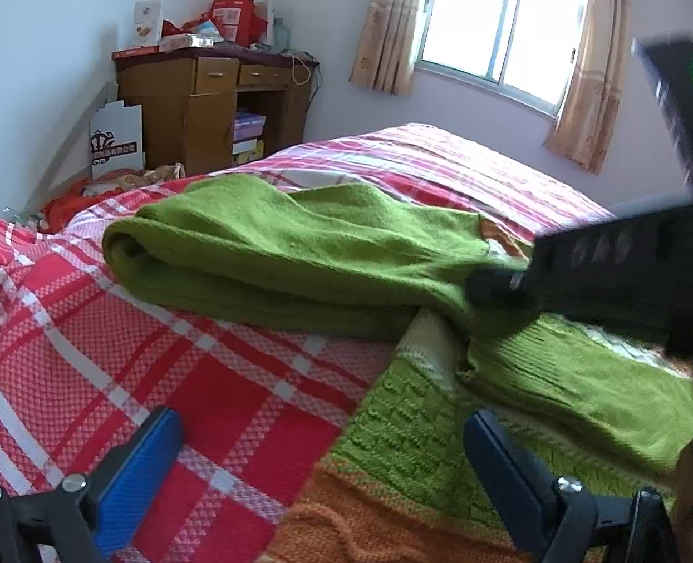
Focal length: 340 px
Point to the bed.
(51,337)

